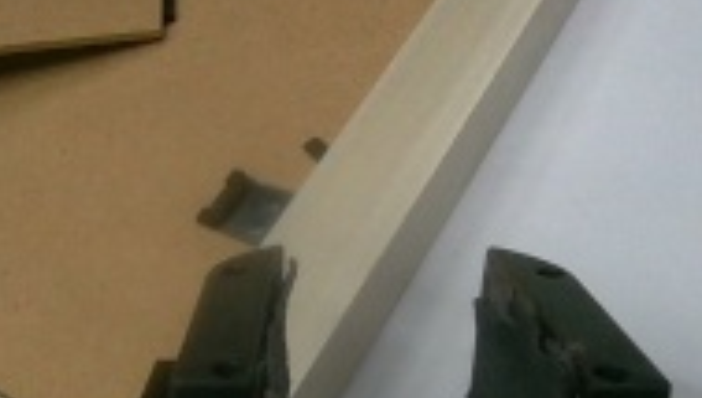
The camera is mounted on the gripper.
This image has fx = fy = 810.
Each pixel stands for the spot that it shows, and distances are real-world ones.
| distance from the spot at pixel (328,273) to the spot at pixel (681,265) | 6.8 cm. |
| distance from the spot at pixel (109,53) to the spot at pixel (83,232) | 5.6 cm. |
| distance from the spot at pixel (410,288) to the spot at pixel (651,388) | 9.3 cm. |
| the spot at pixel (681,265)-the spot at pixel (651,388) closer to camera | The spot at pixel (651,388). |
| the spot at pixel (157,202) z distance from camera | 16.6 cm. |
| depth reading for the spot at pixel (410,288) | 16.3 cm. |
